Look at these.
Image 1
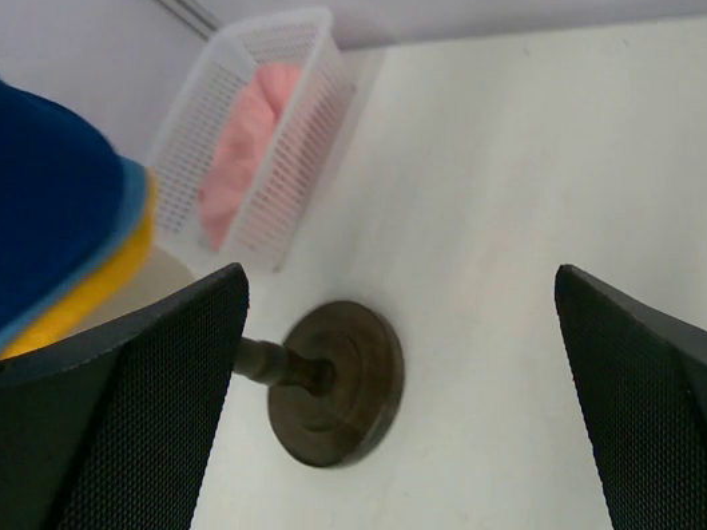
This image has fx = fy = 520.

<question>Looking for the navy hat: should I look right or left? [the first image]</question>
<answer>left</answer>
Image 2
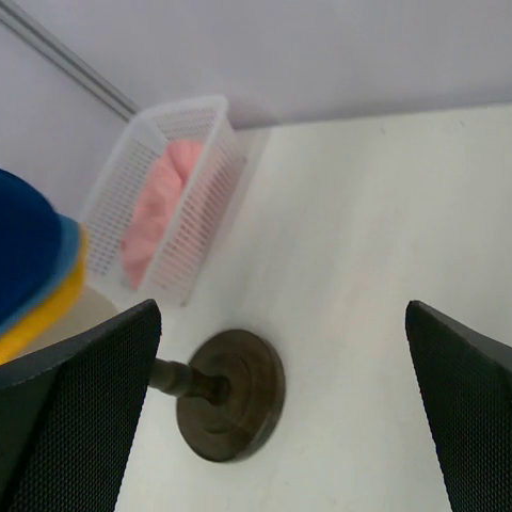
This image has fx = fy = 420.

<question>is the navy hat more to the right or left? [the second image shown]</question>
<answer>left</answer>
